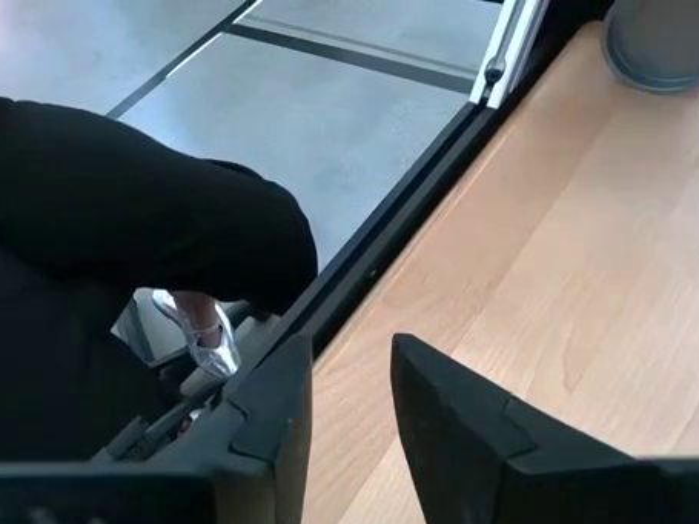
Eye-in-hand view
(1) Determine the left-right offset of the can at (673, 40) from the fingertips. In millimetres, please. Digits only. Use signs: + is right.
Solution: 190
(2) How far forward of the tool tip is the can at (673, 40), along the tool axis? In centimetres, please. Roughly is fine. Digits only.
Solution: 20
